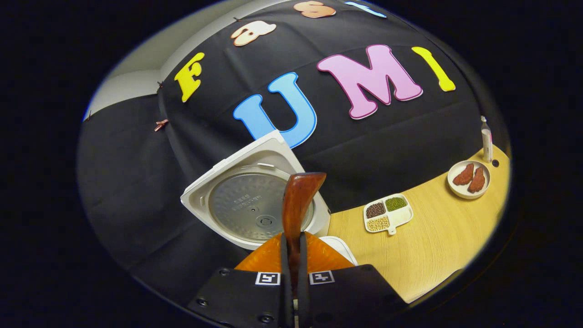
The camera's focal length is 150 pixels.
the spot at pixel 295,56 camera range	0.428 metres
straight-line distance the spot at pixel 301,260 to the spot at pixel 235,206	0.179 metres
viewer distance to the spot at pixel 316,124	0.527 metres
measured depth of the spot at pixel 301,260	0.079 metres
